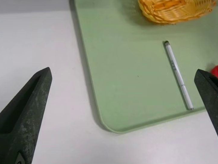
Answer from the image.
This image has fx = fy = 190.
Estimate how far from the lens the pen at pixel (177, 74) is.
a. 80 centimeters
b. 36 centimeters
b
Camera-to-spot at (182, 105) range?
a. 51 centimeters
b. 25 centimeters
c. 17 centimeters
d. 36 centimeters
d
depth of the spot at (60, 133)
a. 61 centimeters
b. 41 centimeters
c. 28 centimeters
c
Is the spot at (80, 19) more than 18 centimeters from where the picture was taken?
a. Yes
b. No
a
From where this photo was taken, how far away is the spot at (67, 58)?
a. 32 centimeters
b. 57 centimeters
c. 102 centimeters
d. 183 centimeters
a
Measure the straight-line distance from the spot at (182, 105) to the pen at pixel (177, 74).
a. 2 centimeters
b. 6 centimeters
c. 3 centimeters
b
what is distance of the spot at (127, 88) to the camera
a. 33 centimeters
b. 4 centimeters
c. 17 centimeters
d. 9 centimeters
a
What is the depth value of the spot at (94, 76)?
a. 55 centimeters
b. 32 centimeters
b
